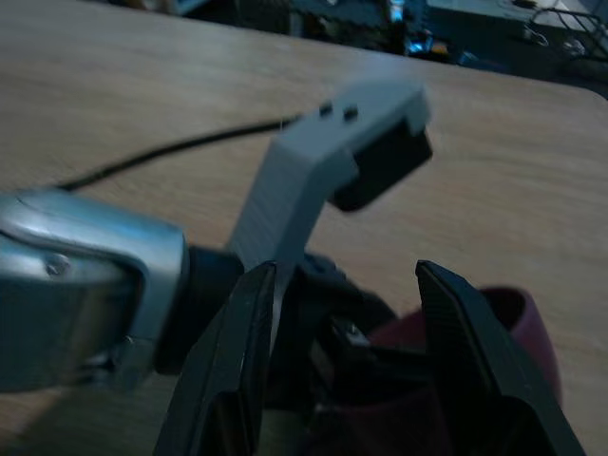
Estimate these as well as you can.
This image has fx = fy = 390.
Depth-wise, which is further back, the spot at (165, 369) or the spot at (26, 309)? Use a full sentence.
Measured from the camera, the farther of the spot at (165, 369) and the spot at (26, 309) is the spot at (165, 369).
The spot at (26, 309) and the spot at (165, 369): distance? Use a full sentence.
The estimated distance from the spot at (165, 369) to the spot at (26, 309) is 5.1 centimetres.
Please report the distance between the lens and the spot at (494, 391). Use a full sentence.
The distance between the lens and the spot at (494, 391) is 6.7 centimetres.
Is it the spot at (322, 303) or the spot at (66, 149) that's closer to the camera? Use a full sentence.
Of the spot at (322, 303) and the spot at (66, 149), the lower depth value goes to the spot at (322, 303).
